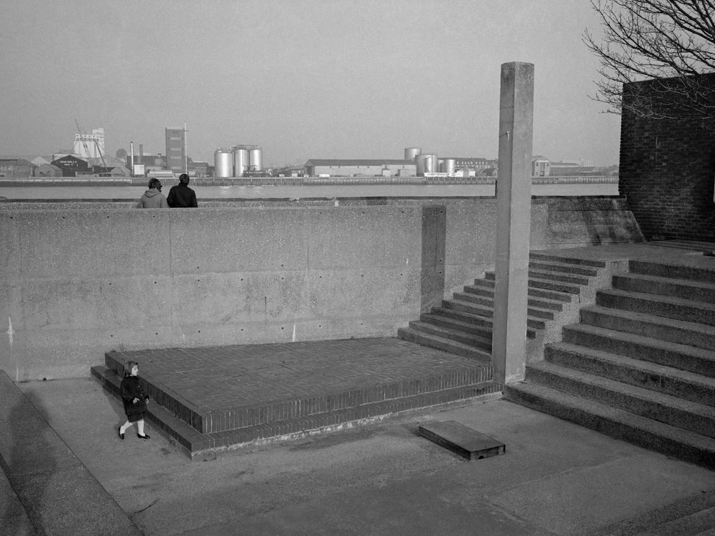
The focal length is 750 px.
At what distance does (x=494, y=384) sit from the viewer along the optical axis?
9.79 metres

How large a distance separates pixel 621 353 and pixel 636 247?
485cm

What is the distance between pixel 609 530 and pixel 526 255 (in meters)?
4.77

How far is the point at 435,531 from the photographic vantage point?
5.85m

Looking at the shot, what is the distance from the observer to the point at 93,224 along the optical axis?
10.5 meters

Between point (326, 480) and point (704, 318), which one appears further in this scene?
point (704, 318)

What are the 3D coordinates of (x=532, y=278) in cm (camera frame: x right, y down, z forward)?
(275, 17, 1173)

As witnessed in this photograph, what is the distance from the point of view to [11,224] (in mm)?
10173

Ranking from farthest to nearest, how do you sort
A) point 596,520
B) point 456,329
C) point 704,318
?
point 456,329, point 704,318, point 596,520

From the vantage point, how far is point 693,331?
920 cm

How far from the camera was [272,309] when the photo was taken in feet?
37.9

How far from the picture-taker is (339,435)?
8.31 meters

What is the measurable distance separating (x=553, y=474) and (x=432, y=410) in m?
2.30

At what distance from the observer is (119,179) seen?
23026 mm

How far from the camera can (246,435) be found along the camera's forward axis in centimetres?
779

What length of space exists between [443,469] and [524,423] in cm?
190

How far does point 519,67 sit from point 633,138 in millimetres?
8057

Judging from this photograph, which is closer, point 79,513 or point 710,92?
point 79,513

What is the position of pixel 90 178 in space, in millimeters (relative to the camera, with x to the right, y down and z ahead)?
(-8302, -2768, 23248)

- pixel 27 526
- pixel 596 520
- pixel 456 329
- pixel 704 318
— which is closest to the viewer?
pixel 27 526

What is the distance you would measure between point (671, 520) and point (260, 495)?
3365mm

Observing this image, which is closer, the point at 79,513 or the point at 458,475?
the point at 79,513

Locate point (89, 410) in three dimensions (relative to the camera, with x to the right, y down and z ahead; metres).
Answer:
(-3.27, 1.74, 9.14)
